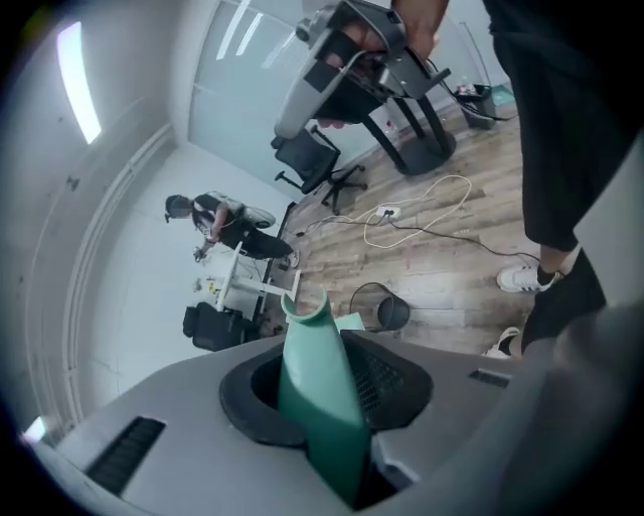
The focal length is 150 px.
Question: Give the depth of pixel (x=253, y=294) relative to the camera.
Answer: Approximately 2.35 meters

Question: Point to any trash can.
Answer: (x=378, y=306)

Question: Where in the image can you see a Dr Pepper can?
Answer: The camera can't see the Dr Pepper can from here.

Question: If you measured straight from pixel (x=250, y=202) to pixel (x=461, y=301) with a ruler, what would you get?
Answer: Approximately 2.93 meters

